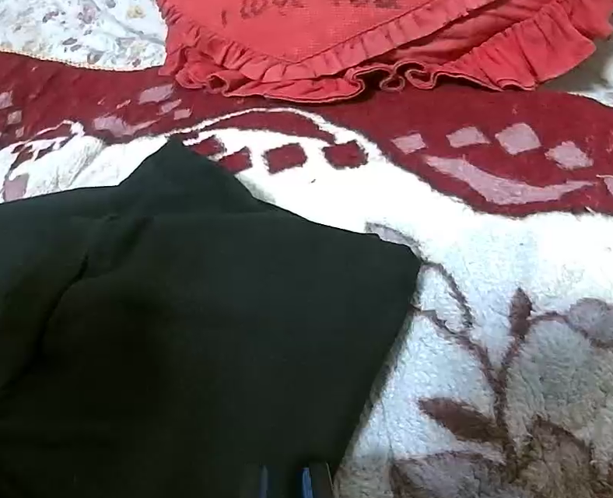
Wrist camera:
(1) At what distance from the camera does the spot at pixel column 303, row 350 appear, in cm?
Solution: around 16.0 centimeters
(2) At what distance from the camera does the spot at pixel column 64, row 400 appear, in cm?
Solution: around 16.8 centimeters
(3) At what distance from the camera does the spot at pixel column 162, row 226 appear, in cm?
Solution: around 20.1 centimeters
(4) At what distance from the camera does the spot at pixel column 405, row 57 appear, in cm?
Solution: around 29.9 centimeters
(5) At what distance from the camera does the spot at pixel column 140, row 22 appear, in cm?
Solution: around 49.8 centimeters
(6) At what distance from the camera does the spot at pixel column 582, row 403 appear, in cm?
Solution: around 13.6 centimeters
